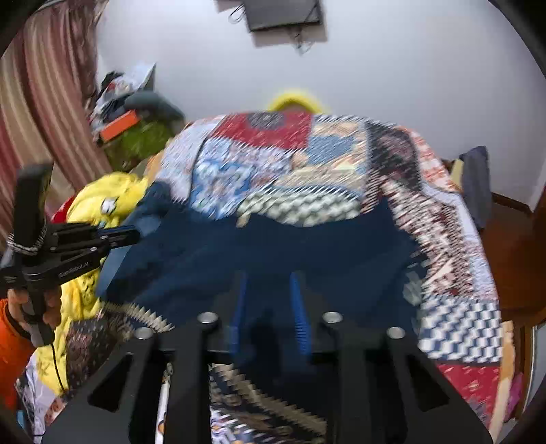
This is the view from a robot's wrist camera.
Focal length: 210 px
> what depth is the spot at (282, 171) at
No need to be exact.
45 centimetres
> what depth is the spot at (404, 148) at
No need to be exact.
42 centimetres
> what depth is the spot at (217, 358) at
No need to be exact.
6 centimetres
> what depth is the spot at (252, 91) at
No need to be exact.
109 centimetres
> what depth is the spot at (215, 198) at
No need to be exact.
47 centimetres
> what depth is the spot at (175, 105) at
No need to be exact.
129 centimetres
